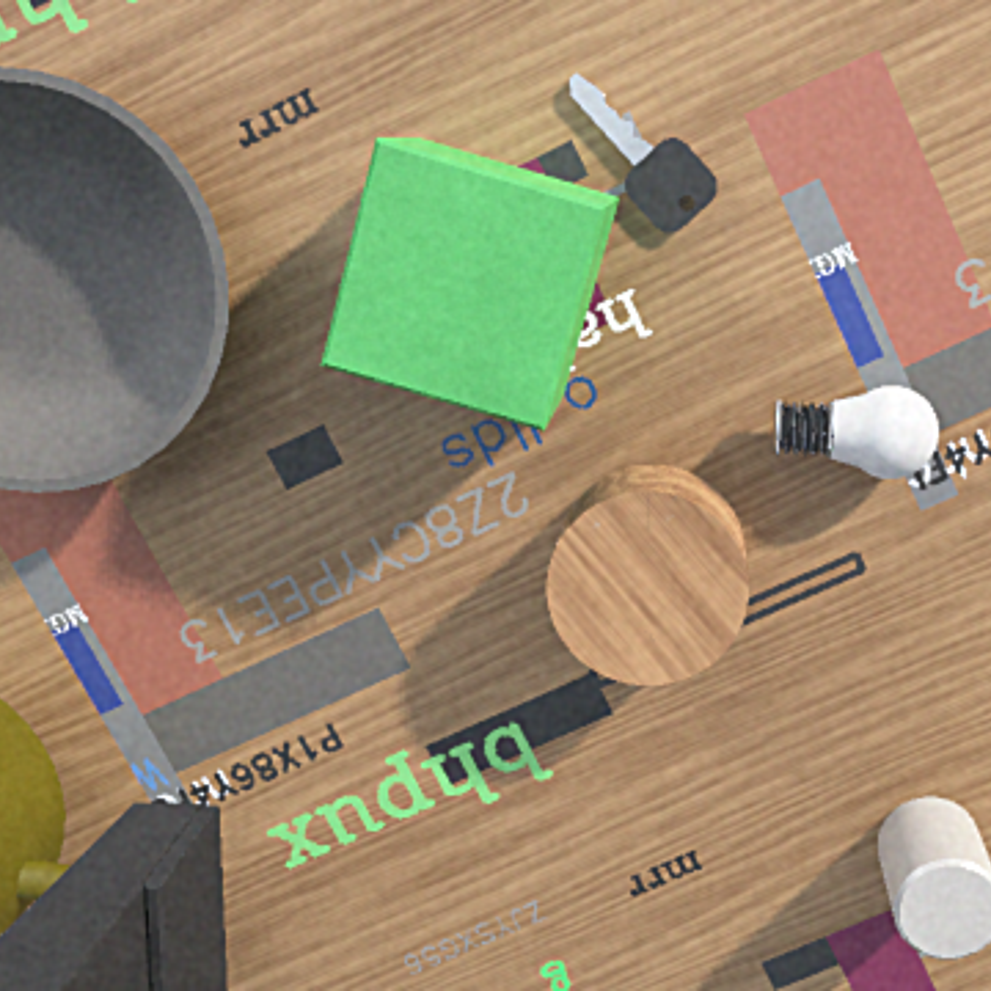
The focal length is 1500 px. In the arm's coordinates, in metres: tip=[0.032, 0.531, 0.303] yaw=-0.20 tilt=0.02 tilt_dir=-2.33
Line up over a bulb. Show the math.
Bulb: pixel (862, 430)
Where the gripper would land: (729, 435)
Offset right in the picture ≈ 0.032 m
Offset up in the picture ≈ 0.005 m
Picture right, in the arm's axes = (cos(yaw), sin(yaw)) = (cos(-0.20), sin(-0.20)) = (0.980, -0.199)
Picture up, in the arm's axes = (-sin(yaw), cos(yaw)) = (0.199, 0.980)
Move = offset right · picture right + offset up · picture up = 0.032 · (0.980, -0.199) + 0.005 · (0.199, 0.980) = (0.032, -0.001) m
Target = tip + move = (0.032, 0.531) + (0.032, -0.001) = (0.064, 0.530) m
Length of the move = √(0.032² + (-0.001)²) = 0.032 m
Lined up before moving (within 0.02 m)? 0.032 ≥ 0.02, so no
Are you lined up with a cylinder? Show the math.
Cylinder: pixel (648, 576)
Where the gripper would land: (729, 435)
Offset right in the picture ≈ -0.019 m
Offset up in the picture ≈ -0.028 m
Picture right, in the arm's axes = (cos(yaw), sin(yaw)) = (cos(-0.20), sin(-0.20)) = (0.980, -0.199)
Picture up, in the arm's axes = (-sin(yaw), cos(yaw)) = (0.199, 0.980)
Move = offset right · picture right + offset up · picture up = -0.019 · (0.980, -0.199) + (-0.028) · (0.199, 0.980) = (-0.024, -0.024) m
Target = tip + move = (0.032, 0.531) + (-0.024, -0.024) = (0.008, 0.507) m
Length of the move = √((-0.024)² + (-0.024)²) = 0.034 m
Lined up (within 0.02 m)? 0.034 ≥ 0.02, so no
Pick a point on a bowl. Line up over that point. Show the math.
Bowl: pixel (17, 279)
Where the gripper would land: (729, 435)
Offset right in the picture ≈ -0.179 m
Offset up in the picture ≈ 0.037 m
Picture right, in the arm's axes = (cos(yaw), sin(yaw)) = (cos(-0.20), sin(-0.20)) = (0.980, -0.199)
Picture up, in the arm's axes = (-sin(yaw), cos(yaw)) = (0.199, 0.980)
Move = offset right · picture right + offset up · picture up = -0.179 · (0.980, -0.199) + 0.037 · (0.199, 0.980) = (-0.168, 0.072) m
Target = tip + move = (0.032, 0.531) + (-0.168, 0.072) = (-0.136, 0.603) m
Length of the move = √((-0.168)² + 0.072²) = 0.183 m
Lined up before moving (within 0.02 m)? 0.183 ≥ 0.02, so no
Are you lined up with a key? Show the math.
Key: pixel (651, 166)
Where the gripper would land: (729, 435)
Offset right in the picture ≈ -0.021 m
Offset up in the picture ≈ 0.067 m
Picture right, in the arm's axes = (cos(yaw), sin(yaw)) = (cos(-0.20), sin(-0.20)) = (0.980, -0.199)
Picture up, in the arm's axes = (-sin(yaw), cos(yaw)) = (0.199, 0.980)
Move = offset right · picture right + offset up · picture up = -0.021 · (0.980, -0.199) + 0.067 · (0.199, 0.980) = (-0.007, 0.070) m
Target = tip + move = (0.032, 0.531) + (-0.007, 0.070) = (0.025, 0.601) m
Length of the move = √((-0.007)² + 0.070²) = 0.070 m
Lined up (within 0.02 m)? 0.070 ≥ 0.02, so no
